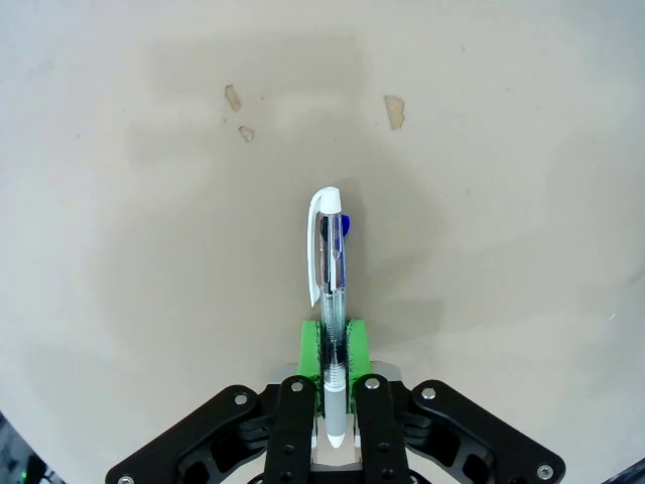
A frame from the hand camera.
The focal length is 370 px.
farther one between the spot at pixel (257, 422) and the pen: the pen
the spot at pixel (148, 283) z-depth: 15.0cm
